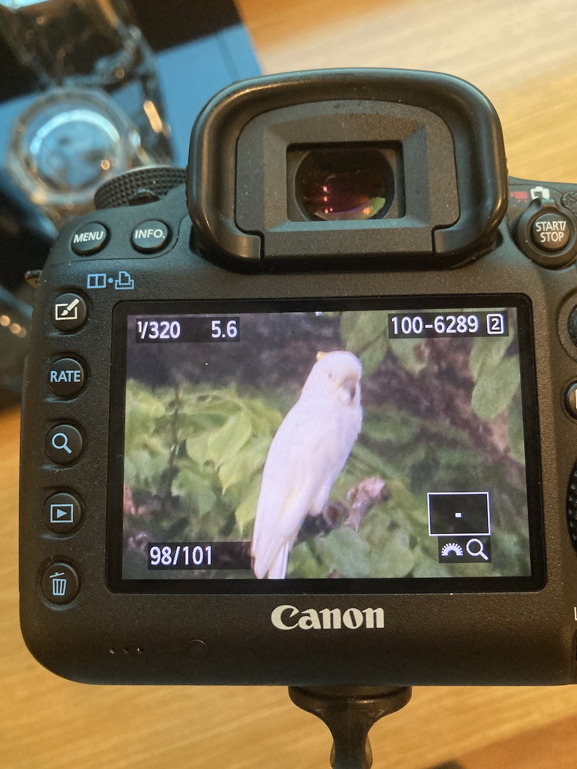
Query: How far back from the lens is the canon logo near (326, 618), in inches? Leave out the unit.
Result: 7.3
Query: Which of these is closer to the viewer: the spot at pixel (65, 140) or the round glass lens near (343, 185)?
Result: round glass lens near (343, 185)
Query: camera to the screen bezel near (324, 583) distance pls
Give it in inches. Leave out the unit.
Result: 7.3
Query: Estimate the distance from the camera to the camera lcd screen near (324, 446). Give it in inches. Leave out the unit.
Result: 7.4
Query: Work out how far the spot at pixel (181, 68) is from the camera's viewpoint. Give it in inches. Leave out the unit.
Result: 10.0
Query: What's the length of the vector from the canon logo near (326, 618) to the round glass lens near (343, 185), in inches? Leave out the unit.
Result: 2.9
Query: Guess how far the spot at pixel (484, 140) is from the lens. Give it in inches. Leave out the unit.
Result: 7.4
